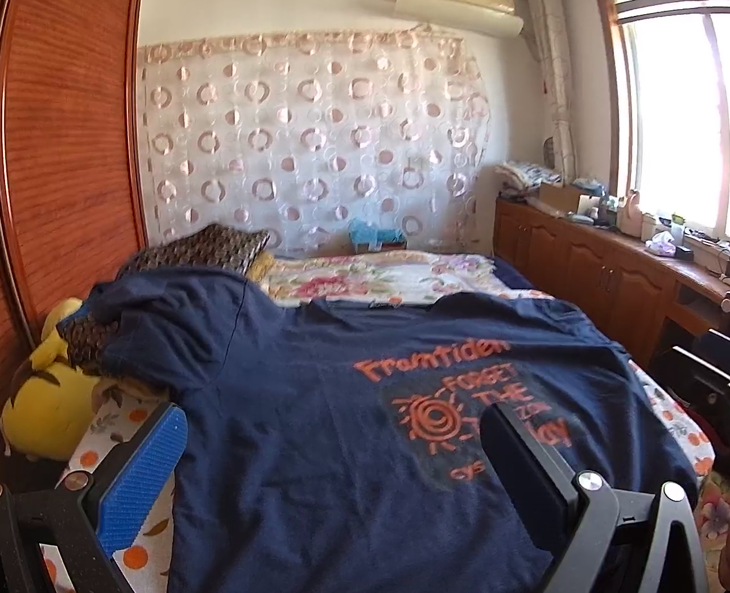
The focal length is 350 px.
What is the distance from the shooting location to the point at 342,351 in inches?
15.86

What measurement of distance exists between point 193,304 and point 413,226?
6.662 feet

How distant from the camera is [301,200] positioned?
6.844ft

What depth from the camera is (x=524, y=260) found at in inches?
79.81

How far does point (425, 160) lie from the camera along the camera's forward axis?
2105mm

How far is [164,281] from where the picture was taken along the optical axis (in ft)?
1.130

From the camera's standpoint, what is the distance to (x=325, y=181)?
2.071 meters

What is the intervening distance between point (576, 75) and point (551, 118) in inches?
15.69

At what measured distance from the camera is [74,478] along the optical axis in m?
0.054

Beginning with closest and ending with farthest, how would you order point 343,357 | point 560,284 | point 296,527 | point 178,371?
point 296,527 < point 178,371 < point 343,357 < point 560,284

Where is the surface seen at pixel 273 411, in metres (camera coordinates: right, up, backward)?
(-0.083, -0.105, -0.301)

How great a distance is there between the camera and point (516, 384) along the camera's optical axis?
350mm

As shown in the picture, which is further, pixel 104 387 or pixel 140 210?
pixel 140 210

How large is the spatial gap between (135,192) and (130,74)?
48.0 centimetres

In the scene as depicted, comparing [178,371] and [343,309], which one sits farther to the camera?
[343,309]

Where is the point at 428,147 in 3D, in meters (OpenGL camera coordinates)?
(0.415, 0.948, -2.074)

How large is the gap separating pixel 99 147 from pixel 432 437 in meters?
1.169

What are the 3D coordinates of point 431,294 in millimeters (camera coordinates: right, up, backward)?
(237, 8, -1245)

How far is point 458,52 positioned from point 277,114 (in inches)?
49.55

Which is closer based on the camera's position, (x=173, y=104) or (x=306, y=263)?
(x=306, y=263)

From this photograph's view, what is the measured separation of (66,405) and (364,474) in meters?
0.526

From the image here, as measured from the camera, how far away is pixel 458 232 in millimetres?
2299

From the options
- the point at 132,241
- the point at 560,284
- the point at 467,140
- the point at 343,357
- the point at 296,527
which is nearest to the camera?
the point at 296,527
